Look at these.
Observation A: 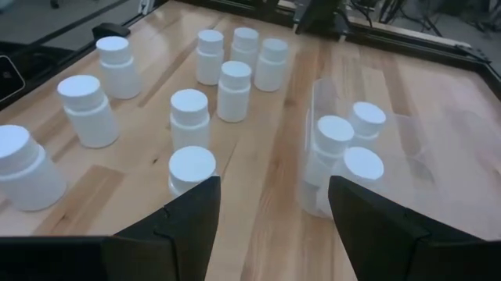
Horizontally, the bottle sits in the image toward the left.
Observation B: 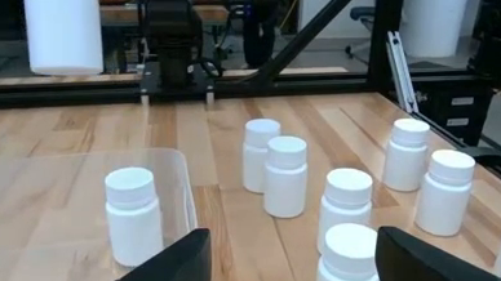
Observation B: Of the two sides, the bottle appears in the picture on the right.
